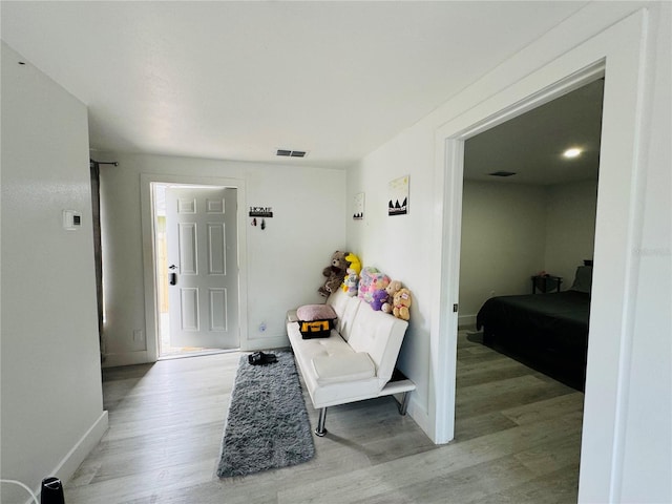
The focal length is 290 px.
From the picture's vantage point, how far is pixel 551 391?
8.74 ft

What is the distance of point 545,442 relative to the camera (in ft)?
6.59

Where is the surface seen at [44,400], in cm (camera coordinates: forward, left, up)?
(153, 154, -79)

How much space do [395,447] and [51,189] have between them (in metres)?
2.62

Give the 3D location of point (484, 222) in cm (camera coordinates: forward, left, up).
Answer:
(475, -244, 49)

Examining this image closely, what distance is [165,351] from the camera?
3.62 metres

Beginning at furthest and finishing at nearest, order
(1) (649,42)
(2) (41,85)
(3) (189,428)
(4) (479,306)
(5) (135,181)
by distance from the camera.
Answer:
(4) (479,306)
(5) (135,181)
(3) (189,428)
(2) (41,85)
(1) (649,42)

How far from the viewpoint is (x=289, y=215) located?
11.9 feet

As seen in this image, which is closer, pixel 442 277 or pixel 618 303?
pixel 618 303

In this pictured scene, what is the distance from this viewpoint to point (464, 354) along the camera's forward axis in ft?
11.4

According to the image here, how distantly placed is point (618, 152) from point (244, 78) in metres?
1.71

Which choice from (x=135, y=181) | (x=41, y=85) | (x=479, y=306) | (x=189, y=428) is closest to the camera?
(x=41, y=85)

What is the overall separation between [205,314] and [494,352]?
3608mm

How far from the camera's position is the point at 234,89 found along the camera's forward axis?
1.71 meters

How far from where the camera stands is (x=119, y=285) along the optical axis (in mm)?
3148

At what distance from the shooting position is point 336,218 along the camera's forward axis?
382 cm

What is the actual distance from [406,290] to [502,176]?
313 cm

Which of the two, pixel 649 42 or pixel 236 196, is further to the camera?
pixel 236 196

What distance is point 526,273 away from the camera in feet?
16.6

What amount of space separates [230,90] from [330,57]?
0.69 metres

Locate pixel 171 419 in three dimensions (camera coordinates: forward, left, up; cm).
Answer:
(227, 129, -132)

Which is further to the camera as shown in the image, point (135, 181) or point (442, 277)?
point (135, 181)

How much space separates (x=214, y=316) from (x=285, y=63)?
10.0ft
